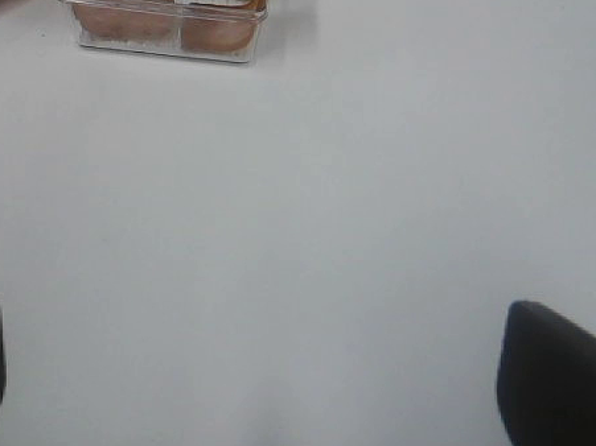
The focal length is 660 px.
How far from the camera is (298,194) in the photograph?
388 millimetres

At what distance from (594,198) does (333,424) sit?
217 millimetres

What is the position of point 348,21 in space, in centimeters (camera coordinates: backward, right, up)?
(-46.9, 3.6, 14.5)

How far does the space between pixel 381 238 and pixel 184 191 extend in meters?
0.116

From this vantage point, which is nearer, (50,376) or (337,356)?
(50,376)

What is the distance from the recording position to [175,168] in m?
0.386

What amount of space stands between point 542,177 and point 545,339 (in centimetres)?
33.1

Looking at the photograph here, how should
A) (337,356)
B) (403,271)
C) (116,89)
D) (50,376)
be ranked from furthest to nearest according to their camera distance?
(116,89)
(403,271)
(337,356)
(50,376)

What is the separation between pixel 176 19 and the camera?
0.403 meters

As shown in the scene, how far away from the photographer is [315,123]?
1.370 feet

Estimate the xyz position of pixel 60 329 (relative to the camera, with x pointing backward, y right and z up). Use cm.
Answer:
(-32.9, -11.9, -5.3)

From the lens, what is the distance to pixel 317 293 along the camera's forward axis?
35.8 centimetres

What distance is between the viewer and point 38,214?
359 millimetres

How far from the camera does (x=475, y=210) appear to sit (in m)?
0.400

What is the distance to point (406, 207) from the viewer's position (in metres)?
0.394

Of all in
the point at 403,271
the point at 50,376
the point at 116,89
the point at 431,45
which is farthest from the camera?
the point at 431,45

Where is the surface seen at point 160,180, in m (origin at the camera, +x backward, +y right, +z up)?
(-0.381, -0.080, 0.025)

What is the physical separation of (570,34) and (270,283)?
0.997 ft

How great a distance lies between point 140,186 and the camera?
1.237ft

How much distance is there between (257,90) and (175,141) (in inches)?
2.67

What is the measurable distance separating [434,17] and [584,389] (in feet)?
1.389

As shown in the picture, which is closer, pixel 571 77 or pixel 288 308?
pixel 288 308

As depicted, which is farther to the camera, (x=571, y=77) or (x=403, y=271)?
(x=571, y=77)
